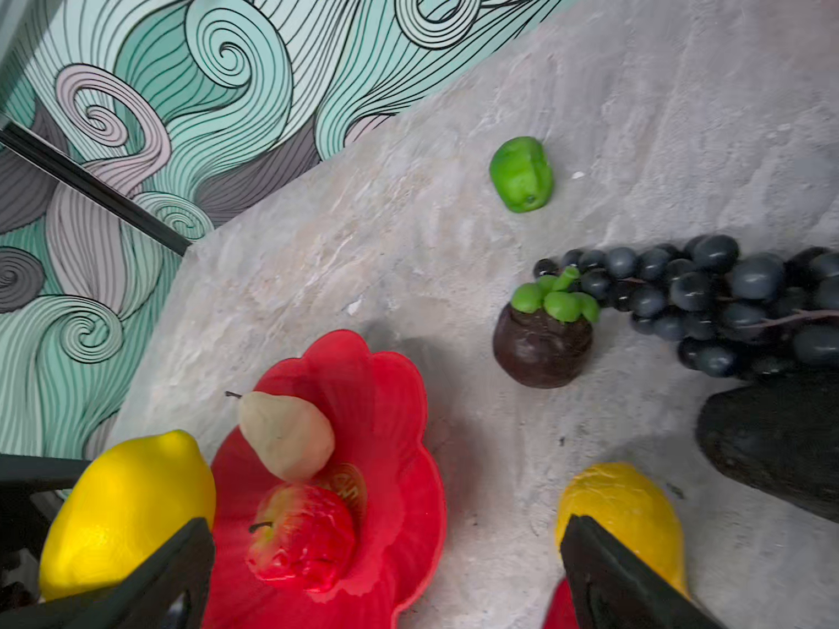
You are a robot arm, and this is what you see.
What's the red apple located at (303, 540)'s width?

8 centimeters

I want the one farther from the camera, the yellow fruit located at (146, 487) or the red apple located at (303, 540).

The red apple

